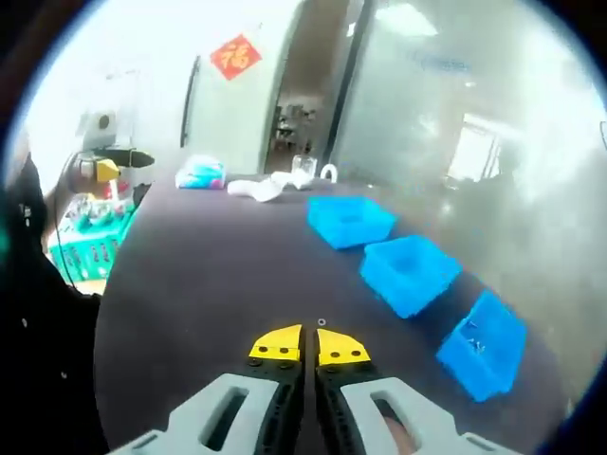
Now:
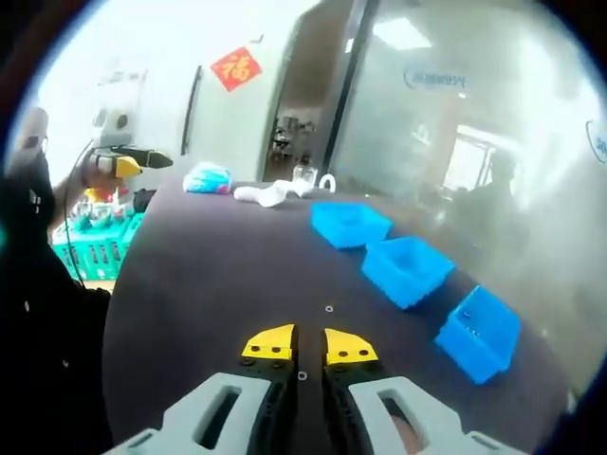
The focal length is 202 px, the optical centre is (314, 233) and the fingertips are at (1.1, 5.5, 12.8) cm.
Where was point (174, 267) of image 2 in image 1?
[165, 271]
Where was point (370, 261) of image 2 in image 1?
[370, 264]
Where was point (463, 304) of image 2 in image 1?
[469, 316]
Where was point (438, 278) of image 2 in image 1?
[443, 283]
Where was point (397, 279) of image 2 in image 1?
[399, 284]
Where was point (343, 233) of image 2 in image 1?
[342, 232]
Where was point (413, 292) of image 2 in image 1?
[415, 299]
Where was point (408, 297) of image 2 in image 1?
[410, 305]
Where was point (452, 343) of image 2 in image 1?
[455, 360]
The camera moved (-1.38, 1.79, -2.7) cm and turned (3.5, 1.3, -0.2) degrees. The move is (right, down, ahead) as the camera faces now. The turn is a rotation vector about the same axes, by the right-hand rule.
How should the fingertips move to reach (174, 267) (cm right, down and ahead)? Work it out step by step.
Match in image 1: (165, 271)
Lens distortion: too large to triangulate
Depth ≈ 22.6 cm
Right of the camera ≈ -19.2 cm
Down from the camera ≈ 4.7 cm
Offset = (right, down, depth) - fingertips = (-19.2, 4.7, 22.6) - (1.1, 5.5, 12.8) = (-20.3, -0.8, 9.8) cm
Between the fingers? no
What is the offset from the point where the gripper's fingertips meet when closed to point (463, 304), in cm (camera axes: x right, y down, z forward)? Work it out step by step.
Match in image 1: (469, 316)
Lens distortion: too large to triangulate
Depth ≈ 21.6 cm
Right of the camera ≈ 21.2 cm
Down from the camera ≈ 10.2 cm
Offset = (right, down, depth) - fingertips = (21.2, 10.2, 21.6) - (1.1, 5.5, 12.8) = (20.1, 4.7, 8.8) cm
Between the fingers? no
